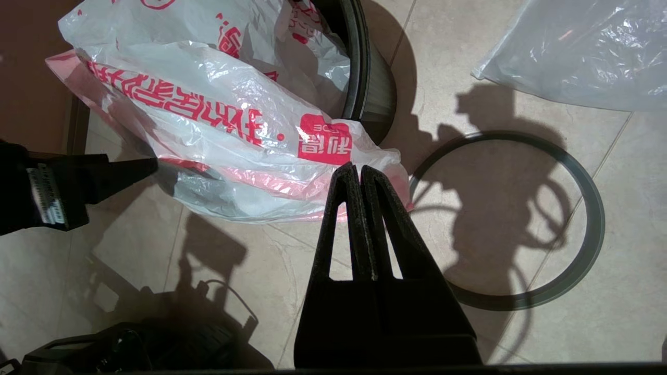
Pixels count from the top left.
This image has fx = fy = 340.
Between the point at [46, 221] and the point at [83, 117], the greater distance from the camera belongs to the point at [83, 117].
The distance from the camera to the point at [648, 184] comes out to 0.405 meters.
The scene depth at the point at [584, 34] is 0.349 meters.
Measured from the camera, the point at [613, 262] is 0.429 meters away.
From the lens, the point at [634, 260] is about 0.421 meters away.
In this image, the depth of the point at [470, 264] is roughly 0.497 meters.
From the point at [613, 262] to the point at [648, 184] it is 0.106 meters.
